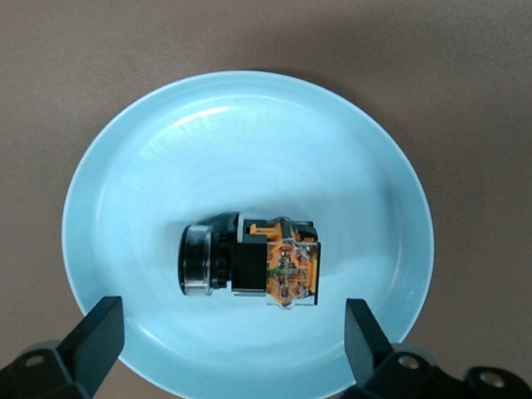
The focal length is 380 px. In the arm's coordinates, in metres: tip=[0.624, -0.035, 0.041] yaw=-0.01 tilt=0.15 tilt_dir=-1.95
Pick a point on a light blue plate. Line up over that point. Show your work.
Light blue plate: pixel (258, 143)
Going straight down, the gripper lands at: (238, 298)
Gap right in the image ≈ 0.009 m
Gap up in the image ≈ 0.072 m
Image right, in the arm's axes = (cos(yaw), sin(yaw)) = (cos(-0.01), sin(-0.01)) = (1.000, -0.010)
Image up, in the arm's axes = (-sin(yaw), cos(yaw)) = (0.010, 1.000)
Move = gap right · image right + gap up · image up = 0.009 · (1.000, -0.010) + 0.072 · (0.010, 1.000) = (0.010, 0.072) m
Goal = tip + move = (0.624, -0.035) + (0.010, 0.072) = (0.634, 0.037) m
Distance to move = √(0.010² + 0.072²) = 0.073 m
Lined up before the move (within 0.02 m)? 0.073 ≥ 0.02, so no
